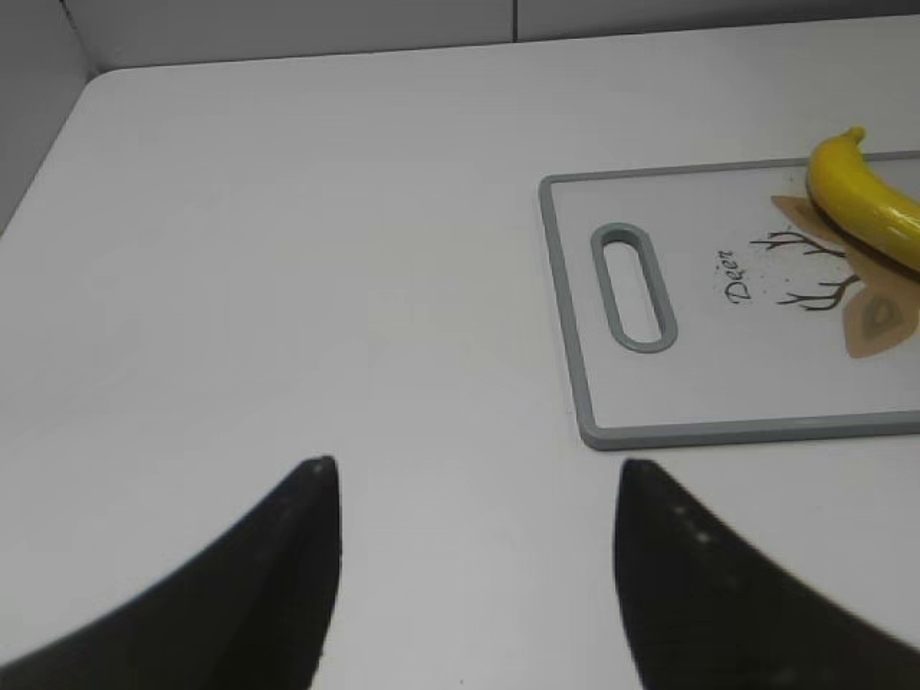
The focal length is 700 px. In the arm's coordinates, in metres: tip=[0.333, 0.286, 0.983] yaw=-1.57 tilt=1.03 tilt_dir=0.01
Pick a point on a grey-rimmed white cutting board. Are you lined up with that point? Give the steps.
Grey-rimmed white cutting board: at (791, 341)
Where the gripper would land if lowered straight down: below the picture
Gap right in the picture ≈ 0.185 m
Gap up in the picture ≈ 0.202 m
Picture right, in the arm's axes = (cos(yaw), sin(yaw)) = (cos(-1.57), sin(-1.57)) = (0.001, -1.000)
Picture up, in the arm's axes = (-sin(yaw), cos(yaw)) = (1.000, 0.001)
Move = gap right × picture right + gap up × picture up = 0.185 × (0.001, -1.000) + 0.202 × (1.000, 0.001) = (0.202, -0.185) m
Target = tip + move = (0.333, 0.286) + (0.202, -0.185) = (0.535, 0.101) m
Length of the move = √(0.202² + (-0.185)²) = 0.274 m
Lined up (within 0.02 m)? 0.274 ≥ 0.02, so no
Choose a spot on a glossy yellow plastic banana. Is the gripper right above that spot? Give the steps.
Glossy yellow plastic banana: at (873, 212)
Where the gripper would land if lowered straight down: below the picture
Gap right in the picture ≈ 0.247 m
Gap up in the picture ≈ 0.281 m
Picture right, in the arm's axes = (cos(yaw), sin(yaw)) = (cos(-1.57), sin(-1.57)) = (0.001, -1.000)
Picture up, in the arm's axes = (-sin(yaw), cos(yaw)) = (1.000, 0.001)
Move = gap right × picture right + gap up × picture up = 0.247 × (0.001, -1.000) + 0.281 × (1.000, 0.001) = (0.281, -0.247) m
Target = tip + move = (0.333, 0.286) + (0.281, -0.247) = (0.614, 0.039) m
Length of the move = √(0.281² + (-0.247)²) = 0.374 m
Lined up (within 0.02 m)? 0.374 ≥ 0.02, so no
